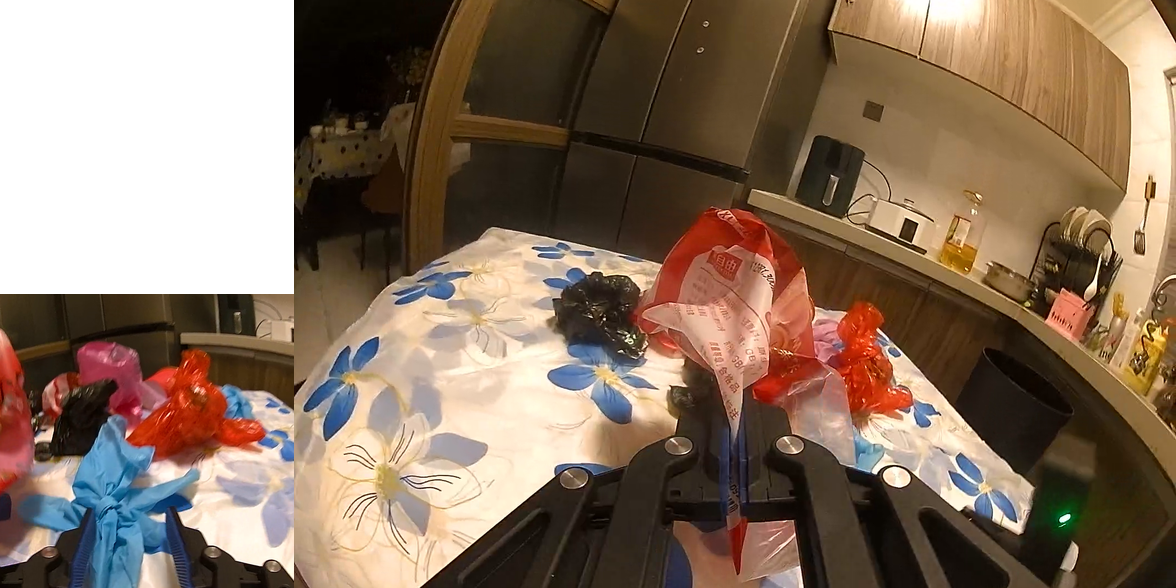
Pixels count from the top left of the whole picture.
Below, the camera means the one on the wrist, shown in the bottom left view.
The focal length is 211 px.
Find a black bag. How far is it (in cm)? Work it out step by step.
Pixel: (77, 421)
Edge pixels: (67, 455), (97, 381)
Size in the image = sqrt((97 - 67)**2 + (455 - 381)**2) = 80 px
Physical size ~ 8.7 cm
Distance from the camera = focal length * physical size / size in the image = 211 * 8.7 / 80 = 22.9 cm
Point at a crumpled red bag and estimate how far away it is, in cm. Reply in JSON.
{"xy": [188, 414], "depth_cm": 17.9}
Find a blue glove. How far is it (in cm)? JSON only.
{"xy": [114, 503], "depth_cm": 13.2}
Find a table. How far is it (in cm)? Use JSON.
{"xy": [288, 462], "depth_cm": 18.4}
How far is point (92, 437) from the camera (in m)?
0.219
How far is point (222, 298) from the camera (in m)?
0.828
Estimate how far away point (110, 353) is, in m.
0.219
